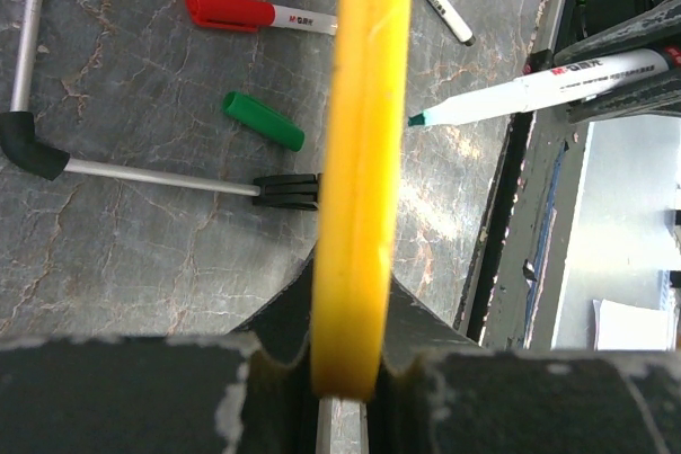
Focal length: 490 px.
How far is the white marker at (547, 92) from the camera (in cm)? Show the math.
Actual size ≈ 1.0 cm
Endpoints: (542, 71), (550, 106)
Apparent size = sqrt((550 - 542)^2 + (106 - 71)^2) = 36 px
Depth = focal length * actual size / apparent size = 490 * 1.0 / 36 = 13.6 cm
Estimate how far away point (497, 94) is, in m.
0.133
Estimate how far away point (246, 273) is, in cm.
22.3
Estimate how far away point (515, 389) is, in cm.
3.5
